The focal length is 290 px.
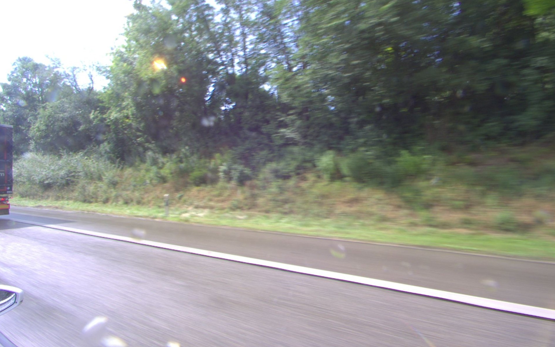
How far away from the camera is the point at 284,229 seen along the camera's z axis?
9.00m

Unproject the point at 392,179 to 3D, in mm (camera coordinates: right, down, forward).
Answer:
(4550, 244, 11333)

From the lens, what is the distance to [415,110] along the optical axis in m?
14.1

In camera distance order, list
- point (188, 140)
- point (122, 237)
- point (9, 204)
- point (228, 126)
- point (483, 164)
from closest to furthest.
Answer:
1. point (122, 237)
2. point (483, 164)
3. point (9, 204)
4. point (228, 126)
5. point (188, 140)

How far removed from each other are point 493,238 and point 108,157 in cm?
2614

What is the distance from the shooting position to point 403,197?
10.3m

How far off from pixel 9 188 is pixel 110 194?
26.2 feet

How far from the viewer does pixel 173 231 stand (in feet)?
28.7

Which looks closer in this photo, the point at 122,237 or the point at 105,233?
the point at 122,237

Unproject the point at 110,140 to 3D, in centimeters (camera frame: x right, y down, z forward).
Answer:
(-1736, -328, 2987)

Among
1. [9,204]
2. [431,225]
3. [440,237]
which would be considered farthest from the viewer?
[9,204]

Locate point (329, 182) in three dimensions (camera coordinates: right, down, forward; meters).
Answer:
(2.36, 0.37, 13.00)

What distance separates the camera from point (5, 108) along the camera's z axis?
44967mm

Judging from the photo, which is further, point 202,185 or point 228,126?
point 228,126

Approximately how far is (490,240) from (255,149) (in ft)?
40.1

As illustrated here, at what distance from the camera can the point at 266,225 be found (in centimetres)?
989

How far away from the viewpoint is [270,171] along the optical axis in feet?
48.0

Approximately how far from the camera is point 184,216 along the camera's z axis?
480 inches

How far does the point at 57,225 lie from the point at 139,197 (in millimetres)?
8234

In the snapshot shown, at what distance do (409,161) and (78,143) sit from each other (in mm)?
36301

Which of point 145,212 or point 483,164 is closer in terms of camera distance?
point 483,164

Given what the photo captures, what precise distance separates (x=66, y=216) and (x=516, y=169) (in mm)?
17819

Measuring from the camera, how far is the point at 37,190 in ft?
87.7
